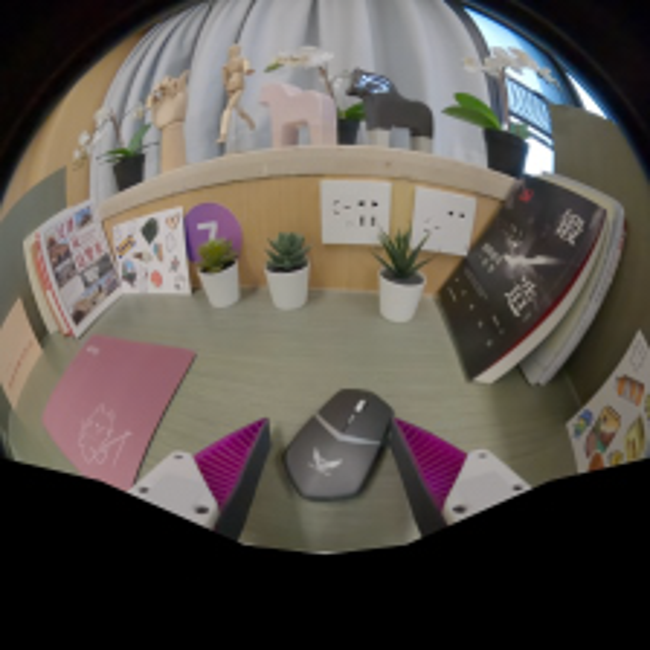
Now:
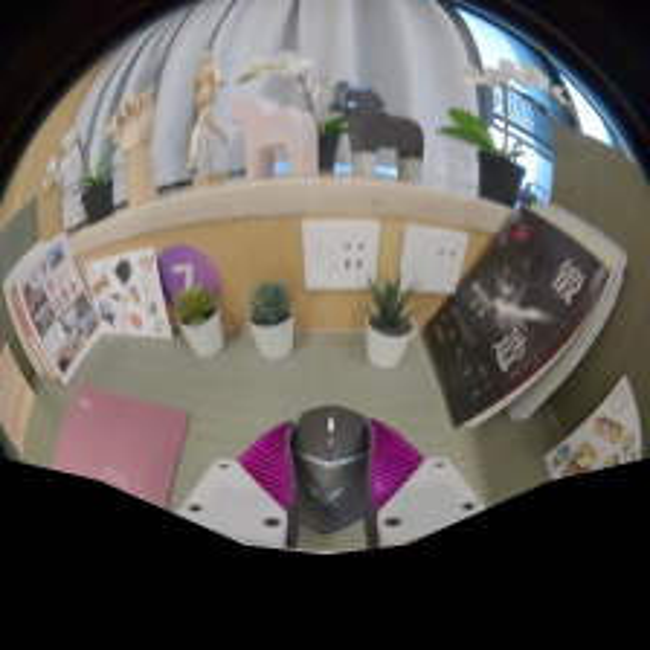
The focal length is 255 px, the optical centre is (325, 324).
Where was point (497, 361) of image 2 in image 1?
[509, 307]
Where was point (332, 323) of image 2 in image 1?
[347, 283]
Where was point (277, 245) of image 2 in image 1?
[296, 202]
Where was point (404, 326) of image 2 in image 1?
[415, 278]
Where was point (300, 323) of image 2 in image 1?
[316, 282]
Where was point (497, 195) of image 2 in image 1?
[503, 167]
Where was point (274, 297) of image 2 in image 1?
[290, 246]
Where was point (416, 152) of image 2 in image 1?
[427, 131]
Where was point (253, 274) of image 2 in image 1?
[273, 230]
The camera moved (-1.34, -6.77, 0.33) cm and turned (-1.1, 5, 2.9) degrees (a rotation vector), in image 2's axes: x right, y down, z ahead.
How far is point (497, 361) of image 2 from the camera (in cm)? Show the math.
Same point in image 1: (509, 307)
Lens distortion: too large to triangulate
Estimated depth ≈ 22.1 cm
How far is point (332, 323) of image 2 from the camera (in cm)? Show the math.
Same point in image 1: (347, 283)
Lens distortion: small
Corrected for the turn = (347, 283) rotated by (1.1, -5, -2.9) degrees = (323, 278)
Disparity in y = 278 - 323 = -45 px
Pixels from centre = 278 - 324 = -46 px
Depth = (focal length * move down - pixels from centre * move ahead) / disparity = (255 * (-6.77) - (-46) * 0.33) / (-45) = (-1726.35 - (-15.18)) / (-45) = -1711.17 / (-45) = 38.0 cm
